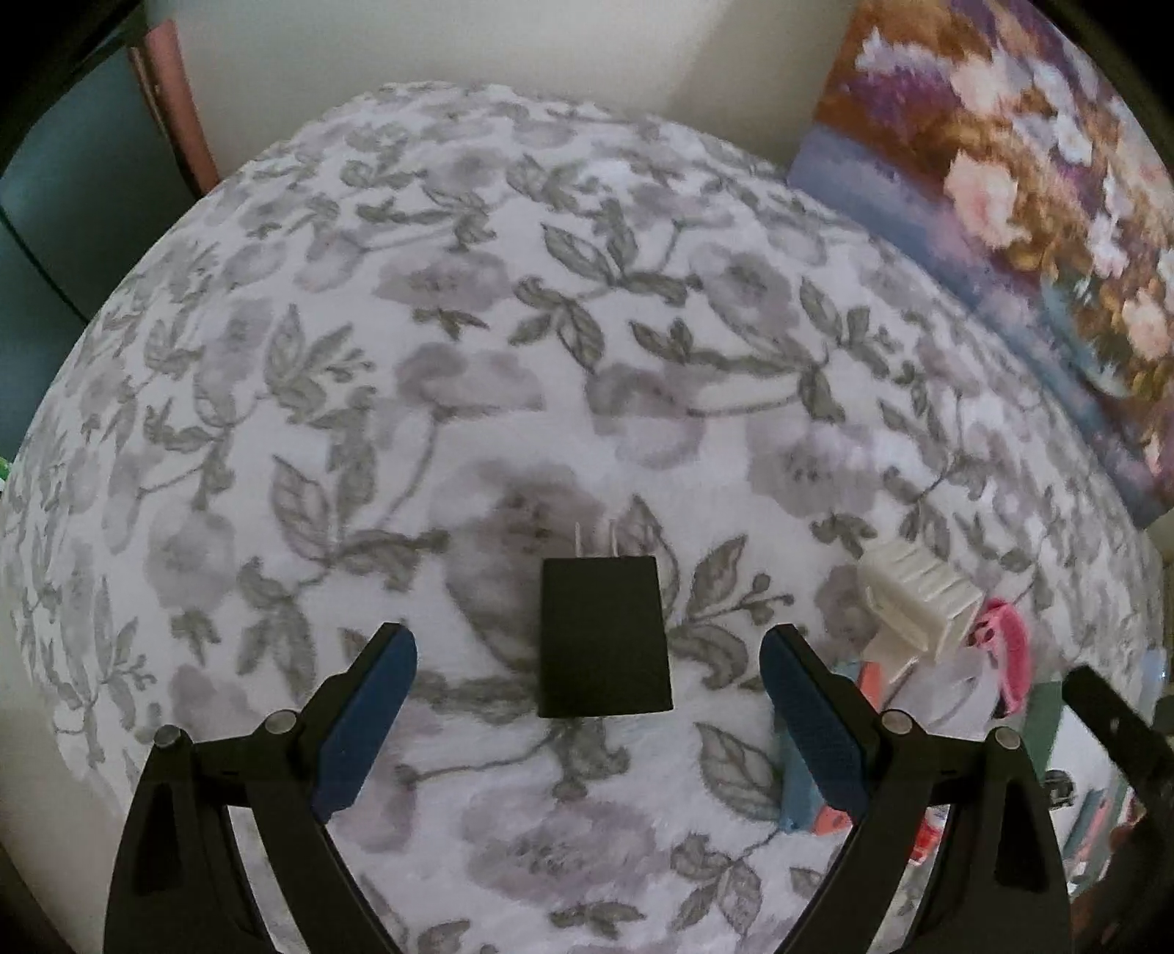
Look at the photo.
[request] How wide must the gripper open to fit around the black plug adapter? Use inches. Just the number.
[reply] 1.6
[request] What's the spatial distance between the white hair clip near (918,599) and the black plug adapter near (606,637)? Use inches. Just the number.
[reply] 4.5
